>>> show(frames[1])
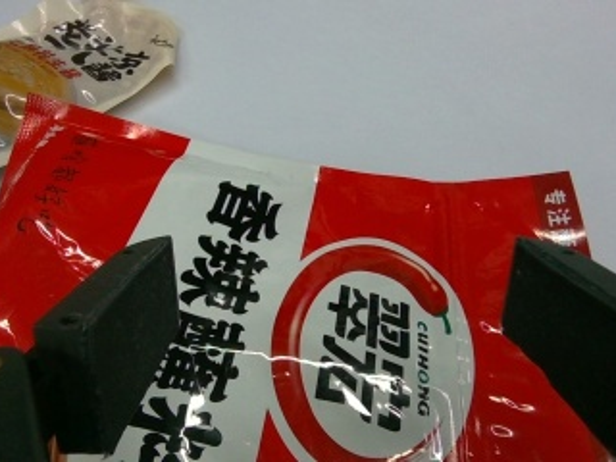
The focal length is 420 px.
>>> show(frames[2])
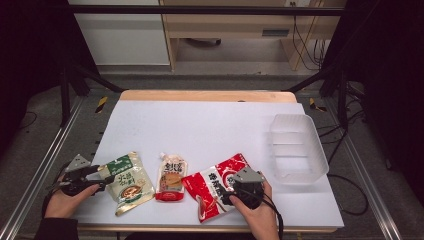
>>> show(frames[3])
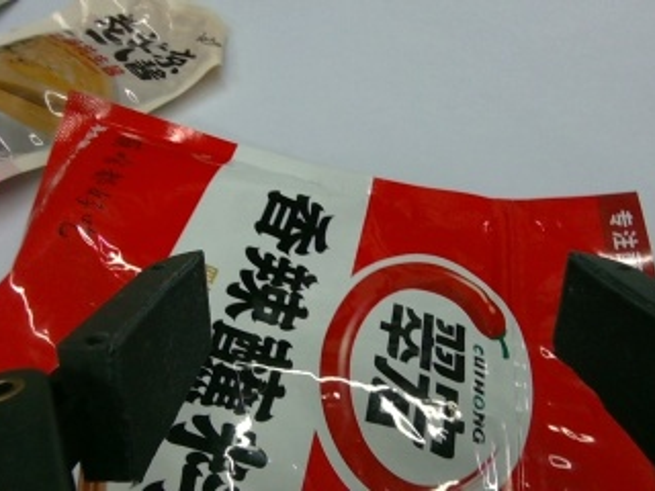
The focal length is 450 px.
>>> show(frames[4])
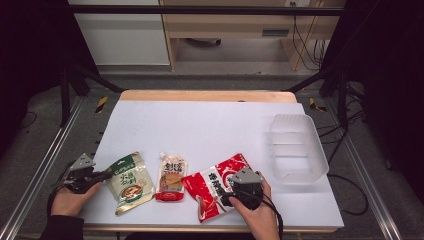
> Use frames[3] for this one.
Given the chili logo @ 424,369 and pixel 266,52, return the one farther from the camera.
pixel 266,52
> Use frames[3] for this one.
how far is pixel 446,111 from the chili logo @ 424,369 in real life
14 cm
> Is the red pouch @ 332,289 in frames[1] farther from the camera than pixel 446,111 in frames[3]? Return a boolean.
false
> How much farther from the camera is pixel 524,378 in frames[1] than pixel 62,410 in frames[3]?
6 cm
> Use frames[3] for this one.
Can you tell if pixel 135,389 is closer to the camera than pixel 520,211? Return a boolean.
true
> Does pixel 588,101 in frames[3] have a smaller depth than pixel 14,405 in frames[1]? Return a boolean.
false
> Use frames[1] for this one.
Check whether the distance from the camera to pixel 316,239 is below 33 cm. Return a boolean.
true
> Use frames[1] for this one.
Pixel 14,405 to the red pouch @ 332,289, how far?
11 cm
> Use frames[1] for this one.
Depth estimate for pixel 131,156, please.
16 cm
